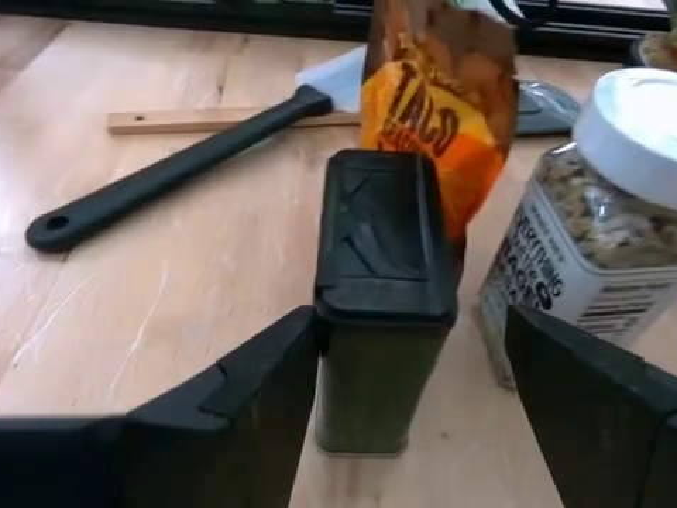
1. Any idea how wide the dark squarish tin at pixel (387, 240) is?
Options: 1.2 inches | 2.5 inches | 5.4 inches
1.2 inches
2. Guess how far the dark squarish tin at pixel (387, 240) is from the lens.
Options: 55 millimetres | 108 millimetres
108 millimetres
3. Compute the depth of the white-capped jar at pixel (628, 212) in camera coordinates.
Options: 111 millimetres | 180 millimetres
111 millimetres
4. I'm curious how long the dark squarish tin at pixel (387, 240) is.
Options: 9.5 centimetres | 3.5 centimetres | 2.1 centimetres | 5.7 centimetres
9.5 centimetres
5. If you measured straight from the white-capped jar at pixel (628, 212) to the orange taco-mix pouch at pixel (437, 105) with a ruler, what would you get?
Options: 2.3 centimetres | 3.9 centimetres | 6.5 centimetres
6.5 centimetres
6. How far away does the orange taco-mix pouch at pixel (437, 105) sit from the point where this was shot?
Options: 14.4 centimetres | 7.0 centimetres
14.4 centimetres
